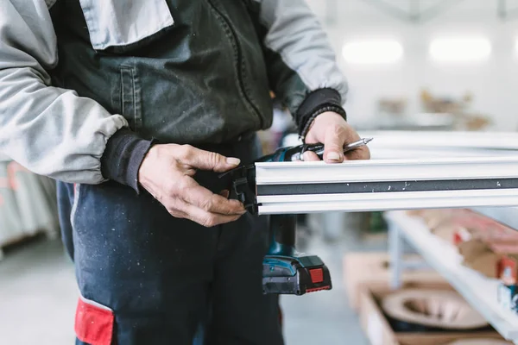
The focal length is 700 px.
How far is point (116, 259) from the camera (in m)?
1.147
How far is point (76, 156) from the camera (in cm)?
102.4
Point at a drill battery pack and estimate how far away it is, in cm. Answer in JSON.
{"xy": [294, 274], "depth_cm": 108.5}
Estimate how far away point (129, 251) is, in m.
1.147
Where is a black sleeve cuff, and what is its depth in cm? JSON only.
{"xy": [124, 157], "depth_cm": 103.0}
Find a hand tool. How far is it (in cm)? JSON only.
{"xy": [282, 233], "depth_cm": 118.8}
